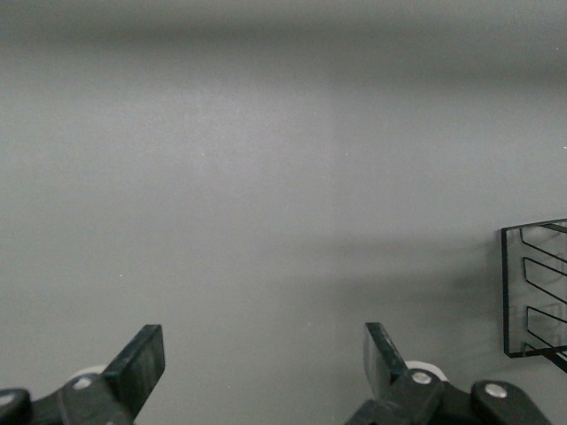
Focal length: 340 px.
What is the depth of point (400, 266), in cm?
57.4
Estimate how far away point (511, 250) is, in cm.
56.8
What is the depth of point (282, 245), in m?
0.569
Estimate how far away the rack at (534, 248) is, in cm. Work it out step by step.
Physical size ≈ 22.8 cm
Edge pixels: (534, 223), (534, 355)
Apparent size = 355 - 223 = 132 px
Distance = focal length × physical size / apparent size = 340 × 22.8 / 132 = 58.7 cm
